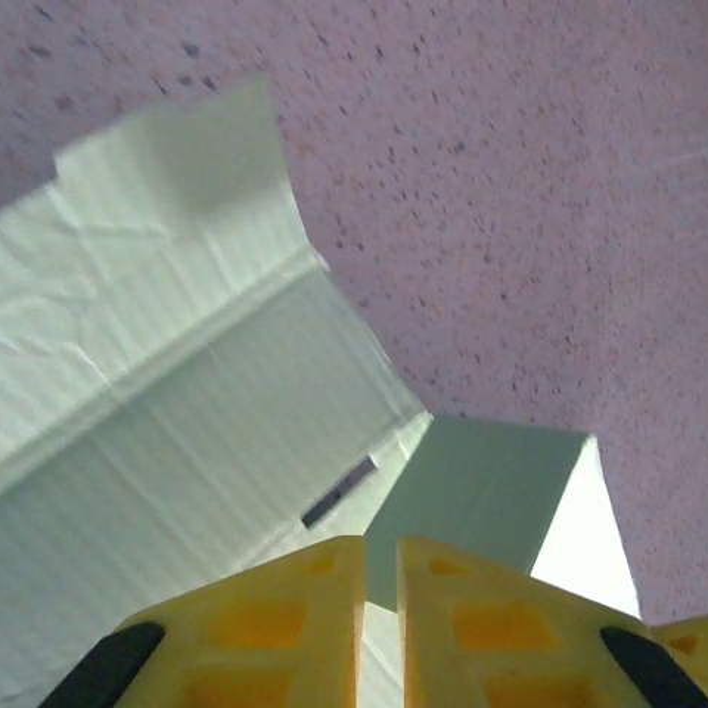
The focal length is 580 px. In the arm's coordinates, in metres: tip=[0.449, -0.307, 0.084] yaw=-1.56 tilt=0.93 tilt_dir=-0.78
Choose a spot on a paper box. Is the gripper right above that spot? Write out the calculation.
Paper box: pixel (148, 390)
Going straight down, the gripper lands at: (203, 517)
Error right in the image ≈ -0.015 m
Error up in the image ≈ 0.031 m
Image right, in the arm's axes = (cos(yaw), sin(yaw)) = (cos(-1.56), sin(-1.56)) = (0.011, -1.000)
Image up, in the arm's axes = (-sin(yaw), cos(yaw)) = (1.000, 0.011)
Move = error right · image right + error up · image up = -0.015 · (0.011, -1.000) + 0.031 · (1.000, 0.011) = (0.031, 0.015) m
Goal = tip + move = (0.449, -0.307) + (0.031, 0.015) = (0.480, -0.292) m
Length of the move = √(0.031² + 0.015²) = 0.034 m
Lined up (within 0.02 m)? 0.034 ≥ 0.02, so no
